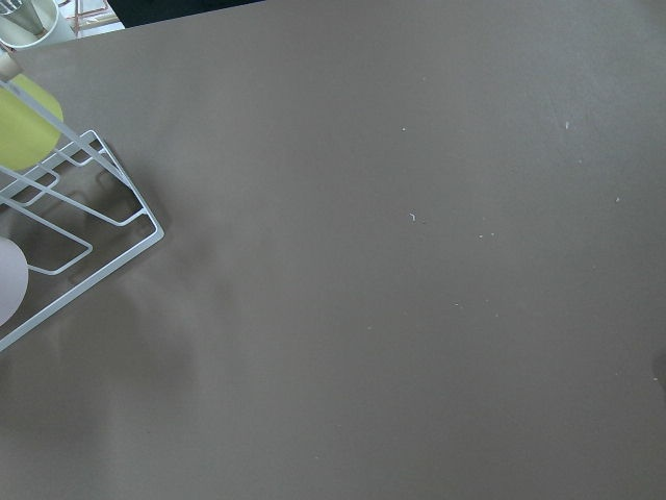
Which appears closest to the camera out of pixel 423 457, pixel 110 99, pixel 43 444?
pixel 423 457

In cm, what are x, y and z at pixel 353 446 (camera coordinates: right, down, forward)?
(1.5, 15.2, 38.0)

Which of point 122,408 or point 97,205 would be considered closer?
point 122,408

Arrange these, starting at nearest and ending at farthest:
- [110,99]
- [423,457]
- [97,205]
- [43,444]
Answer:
1. [423,457]
2. [43,444]
3. [97,205]
4. [110,99]

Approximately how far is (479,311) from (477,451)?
0.108 metres

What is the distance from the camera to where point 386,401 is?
38.7 cm

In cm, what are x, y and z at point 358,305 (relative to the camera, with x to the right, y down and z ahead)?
(2.1, 4.5, 41.0)

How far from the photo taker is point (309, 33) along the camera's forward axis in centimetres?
48.9

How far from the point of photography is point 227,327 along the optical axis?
1.357 ft

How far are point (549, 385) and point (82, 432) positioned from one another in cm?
38.0

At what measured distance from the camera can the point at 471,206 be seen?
42.5cm

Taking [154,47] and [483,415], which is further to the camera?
[154,47]

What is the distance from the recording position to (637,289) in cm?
39.5

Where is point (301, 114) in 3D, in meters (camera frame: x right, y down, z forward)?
(-0.031, -0.133, 0.465)

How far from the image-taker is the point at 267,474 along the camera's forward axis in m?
0.379

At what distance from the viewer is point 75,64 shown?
50.2 centimetres

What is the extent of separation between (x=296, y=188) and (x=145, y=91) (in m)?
0.190

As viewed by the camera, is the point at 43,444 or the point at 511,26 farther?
the point at 511,26

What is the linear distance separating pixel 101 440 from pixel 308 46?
40.6cm

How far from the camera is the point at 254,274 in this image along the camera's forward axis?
0.425 meters

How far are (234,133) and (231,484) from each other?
30.8 cm

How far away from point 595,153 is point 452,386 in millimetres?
243

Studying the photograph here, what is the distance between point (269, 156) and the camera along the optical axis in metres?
0.455
